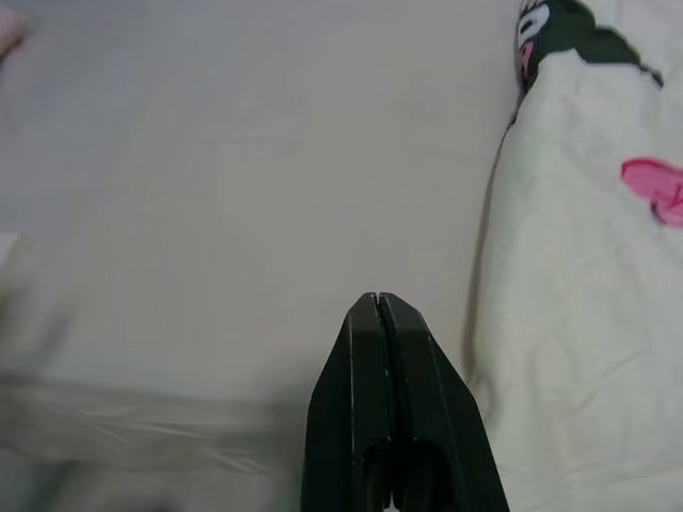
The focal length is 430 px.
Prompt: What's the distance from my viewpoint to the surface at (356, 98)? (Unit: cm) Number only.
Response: 49.9

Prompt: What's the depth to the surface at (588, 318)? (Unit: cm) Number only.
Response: 29.0

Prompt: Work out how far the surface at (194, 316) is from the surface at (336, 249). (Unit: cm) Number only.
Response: 13.6

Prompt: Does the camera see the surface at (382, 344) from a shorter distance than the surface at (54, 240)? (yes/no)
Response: yes

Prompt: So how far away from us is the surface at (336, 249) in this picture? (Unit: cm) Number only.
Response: 39.3

